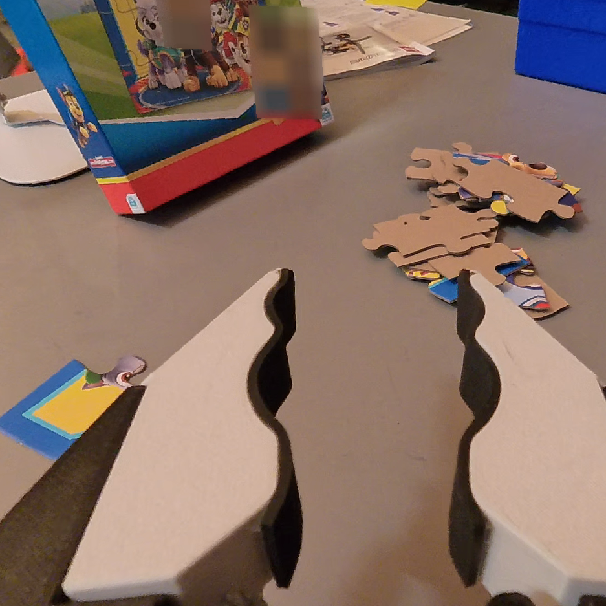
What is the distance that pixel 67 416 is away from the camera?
238 millimetres

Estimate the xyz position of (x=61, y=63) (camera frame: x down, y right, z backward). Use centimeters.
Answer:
(-12.2, -12.1, -30.3)

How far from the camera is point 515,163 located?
343mm

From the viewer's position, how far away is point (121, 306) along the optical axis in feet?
0.959

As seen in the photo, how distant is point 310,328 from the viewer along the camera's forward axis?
266 mm

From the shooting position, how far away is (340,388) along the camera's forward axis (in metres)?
0.234

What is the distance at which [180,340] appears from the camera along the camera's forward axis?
0.267 m

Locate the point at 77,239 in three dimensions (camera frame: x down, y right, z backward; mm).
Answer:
(-36, -132, -345)

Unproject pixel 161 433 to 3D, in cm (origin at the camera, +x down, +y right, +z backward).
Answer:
(2.1, -2.1, -8.7)

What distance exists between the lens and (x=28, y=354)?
0.886 feet

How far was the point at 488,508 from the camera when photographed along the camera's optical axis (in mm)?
67

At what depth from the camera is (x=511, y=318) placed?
10.6 centimetres
